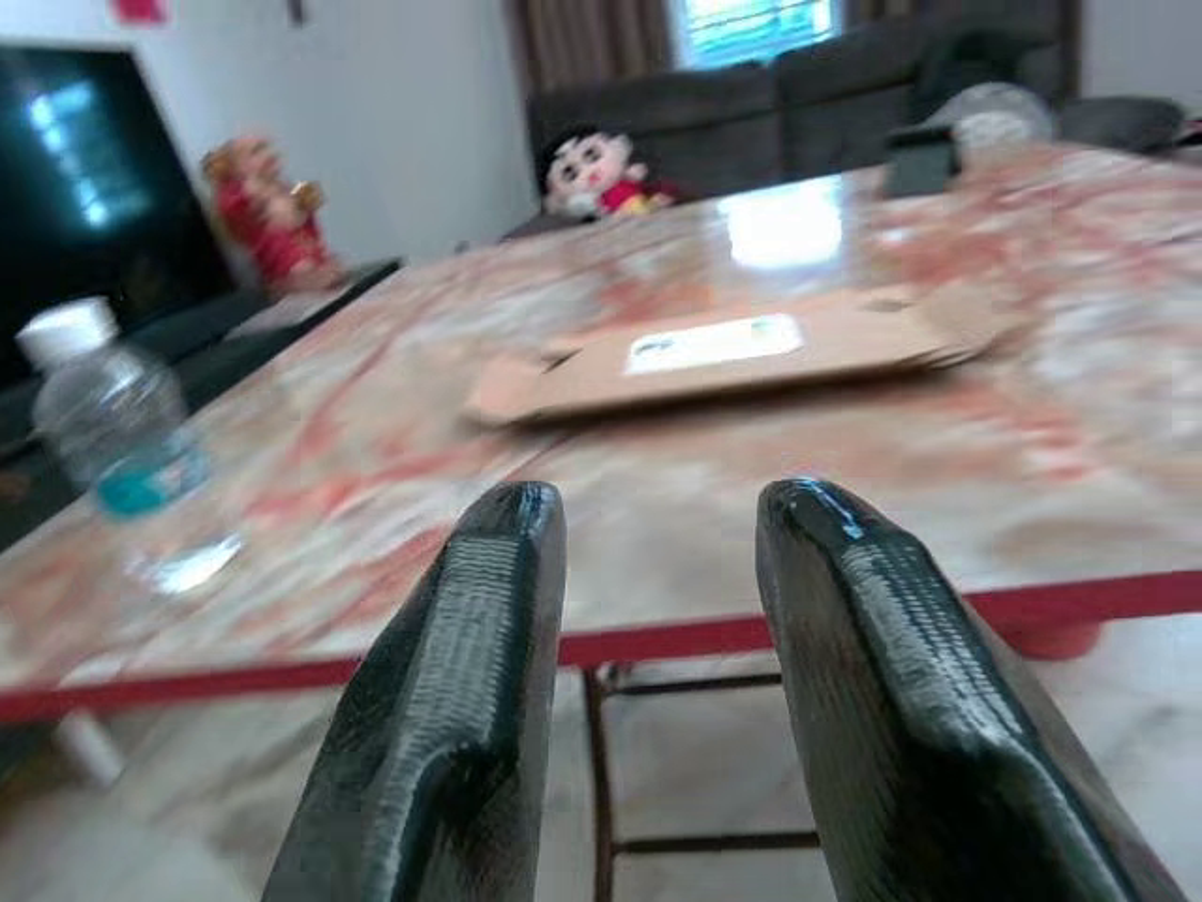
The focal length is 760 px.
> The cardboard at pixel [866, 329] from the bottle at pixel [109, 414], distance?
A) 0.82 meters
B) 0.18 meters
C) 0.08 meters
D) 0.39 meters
D
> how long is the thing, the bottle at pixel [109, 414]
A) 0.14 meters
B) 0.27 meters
A
